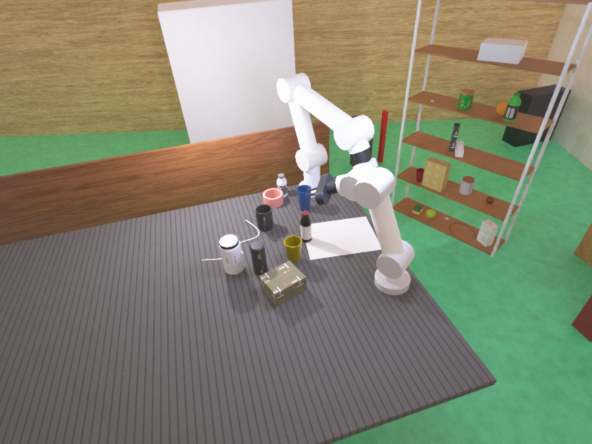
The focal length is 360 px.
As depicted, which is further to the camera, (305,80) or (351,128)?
(305,80)

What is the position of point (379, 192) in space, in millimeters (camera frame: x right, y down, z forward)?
(249, -87, 1066)

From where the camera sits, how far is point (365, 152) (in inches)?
53.31

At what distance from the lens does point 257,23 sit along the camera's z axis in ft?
6.820

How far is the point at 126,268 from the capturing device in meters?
1.438

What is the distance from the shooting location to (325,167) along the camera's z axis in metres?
2.041

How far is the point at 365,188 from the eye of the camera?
42.78 inches

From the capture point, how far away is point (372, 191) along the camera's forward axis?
1.075m

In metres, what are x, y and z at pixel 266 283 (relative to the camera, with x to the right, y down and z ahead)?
(-0.102, 0.212, 1.249)

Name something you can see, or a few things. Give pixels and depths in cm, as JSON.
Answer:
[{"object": "mug", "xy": [264, 219], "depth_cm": 150.7}, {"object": "cup", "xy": [295, 251], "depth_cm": 136.2}, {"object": "can", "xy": [258, 257], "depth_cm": 130.7}, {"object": "bottle", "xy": [305, 227], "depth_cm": 145.0}]

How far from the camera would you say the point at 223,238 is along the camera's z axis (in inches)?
52.20

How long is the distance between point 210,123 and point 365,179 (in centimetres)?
155.0

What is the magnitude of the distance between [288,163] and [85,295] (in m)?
1.132

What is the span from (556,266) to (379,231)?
192.2cm

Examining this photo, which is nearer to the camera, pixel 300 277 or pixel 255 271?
pixel 300 277

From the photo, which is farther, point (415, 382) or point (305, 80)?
point (305, 80)

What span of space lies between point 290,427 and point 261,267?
556 mm

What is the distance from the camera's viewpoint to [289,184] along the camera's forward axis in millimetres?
2039
